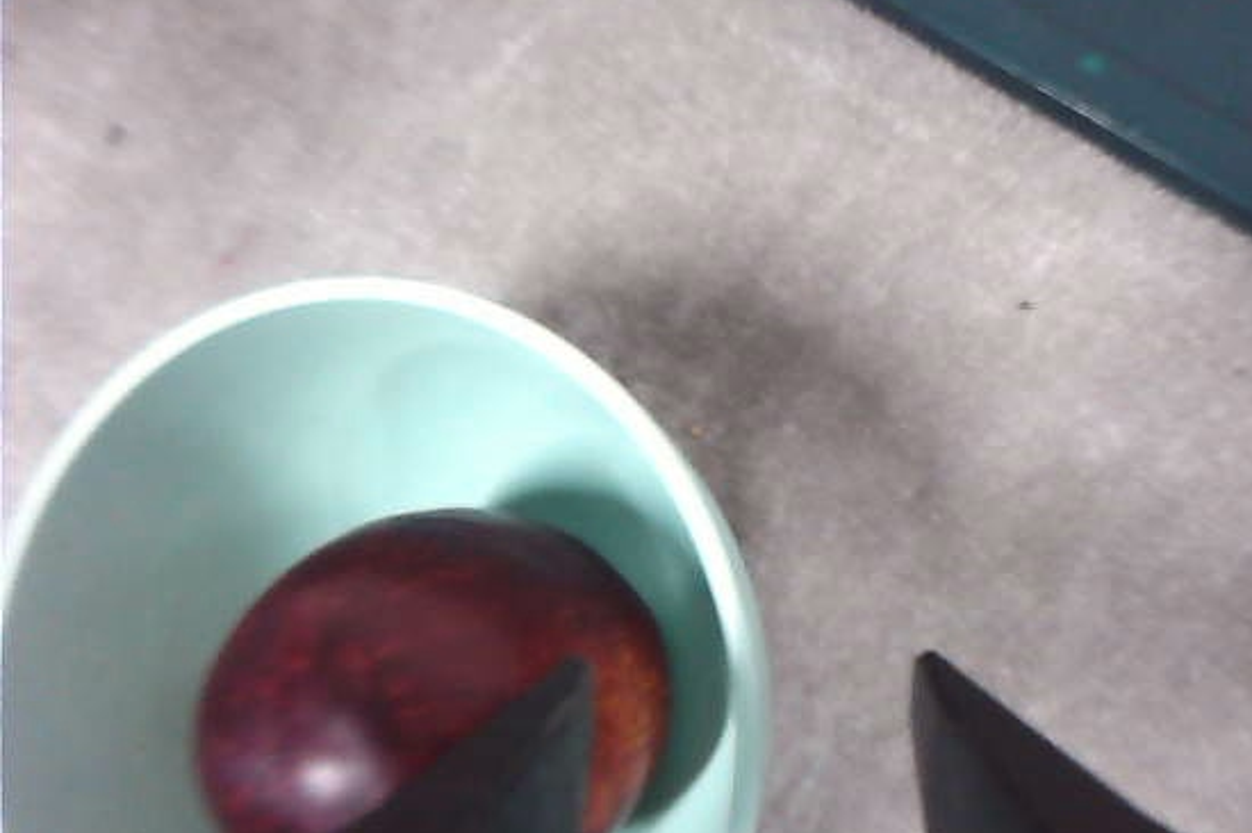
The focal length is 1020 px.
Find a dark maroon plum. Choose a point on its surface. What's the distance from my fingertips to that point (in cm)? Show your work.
Where the fingertips would meet: pixel (754, 689), depth ~ 12.3 cm
Dark maroon plum: pixel (397, 638), depth ~ 13.5 cm
Forward = object depth - fingertip depth = 13.5 - 12.3 = 1.2 cm
Right of the fingertips ~ -4.7 cm
Down from the fingertips ~ -0.4 cm
Straight-line distance = sqrt(forward**2 + right**2 + down**2) = sqrt(1.2**2 + (-4.7)**2 + (-0.4)**2) = 4.9 cm
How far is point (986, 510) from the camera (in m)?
0.170
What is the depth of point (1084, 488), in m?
0.166
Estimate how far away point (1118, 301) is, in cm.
16.6
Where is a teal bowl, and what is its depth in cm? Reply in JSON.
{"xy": [310, 410], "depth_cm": 16.6}
